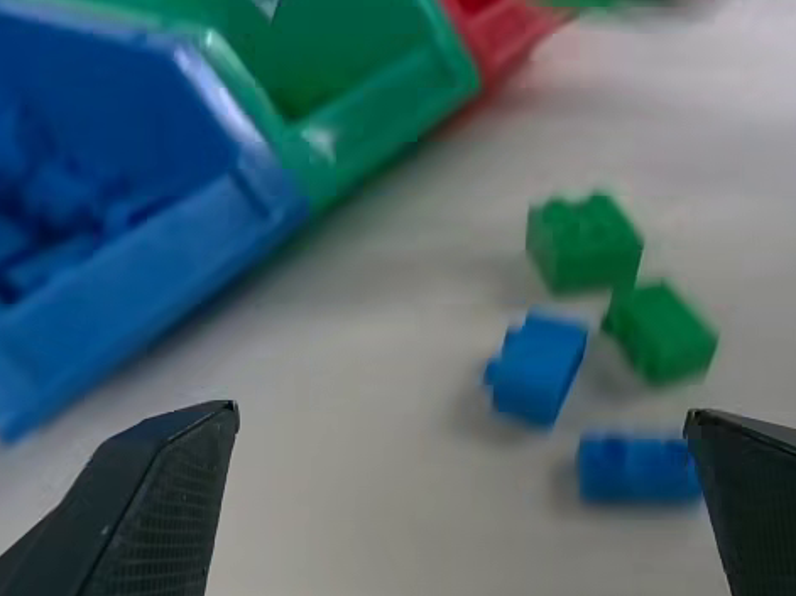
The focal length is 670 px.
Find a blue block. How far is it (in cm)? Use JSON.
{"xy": [531, 375], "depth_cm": 19.7}
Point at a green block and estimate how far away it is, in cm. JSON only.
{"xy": [666, 341], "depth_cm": 20.2}
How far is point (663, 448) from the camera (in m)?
0.18
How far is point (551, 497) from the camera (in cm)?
17.2
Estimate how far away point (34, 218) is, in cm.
27.3
